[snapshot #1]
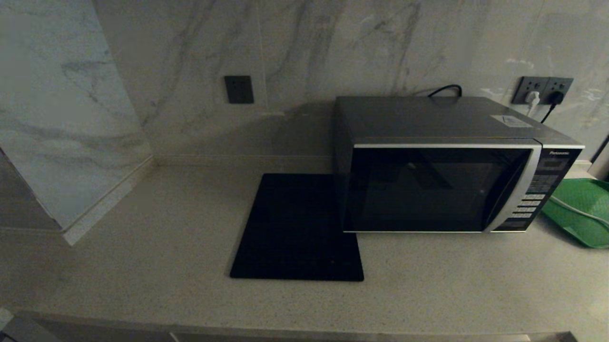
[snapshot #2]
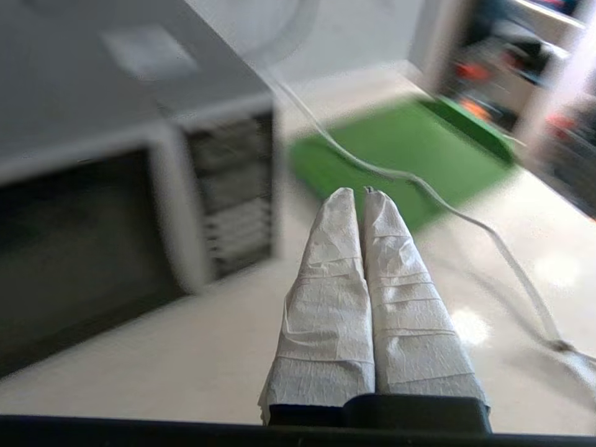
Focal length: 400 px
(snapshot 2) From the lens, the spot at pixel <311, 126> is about 0.78 m away.
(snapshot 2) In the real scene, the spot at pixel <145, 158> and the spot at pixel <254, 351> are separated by 0.27 m, point to point.
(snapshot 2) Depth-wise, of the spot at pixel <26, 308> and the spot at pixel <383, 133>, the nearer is the spot at pixel <26, 308>.
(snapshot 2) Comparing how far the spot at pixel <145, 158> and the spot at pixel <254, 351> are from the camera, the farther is the spot at pixel <254, 351>.
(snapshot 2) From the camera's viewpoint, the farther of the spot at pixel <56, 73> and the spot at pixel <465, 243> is the spot at pixel <465, 243>.
